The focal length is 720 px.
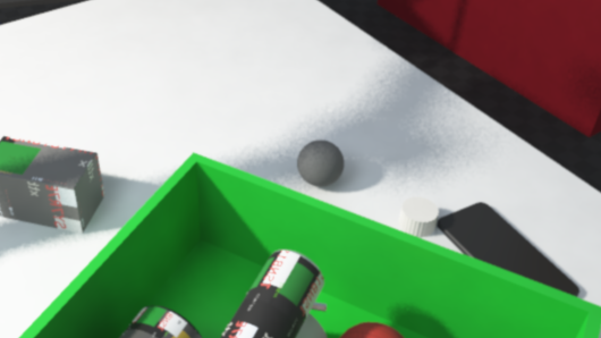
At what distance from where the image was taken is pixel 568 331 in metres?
0.640

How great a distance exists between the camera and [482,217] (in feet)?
2.793

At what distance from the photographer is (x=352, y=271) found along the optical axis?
2.363 ft

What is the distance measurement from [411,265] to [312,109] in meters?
0.376

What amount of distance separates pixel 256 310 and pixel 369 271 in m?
0.161

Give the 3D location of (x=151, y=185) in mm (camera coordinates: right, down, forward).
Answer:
(-183, 20, 869)

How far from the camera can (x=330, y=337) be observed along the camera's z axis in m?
0.720

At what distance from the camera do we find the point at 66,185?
759 millimetres

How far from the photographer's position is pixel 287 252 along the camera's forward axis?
0.625 metres

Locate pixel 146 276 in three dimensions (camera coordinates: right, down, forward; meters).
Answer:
(-0.153, 0.107, 0.710)

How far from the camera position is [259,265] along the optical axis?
0.782 metres

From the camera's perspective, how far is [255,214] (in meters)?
0.735

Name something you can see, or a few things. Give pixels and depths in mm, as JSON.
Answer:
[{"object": "cap", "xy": [418, 217], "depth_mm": 822}, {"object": "ball", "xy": [320, 163], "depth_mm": 846}]
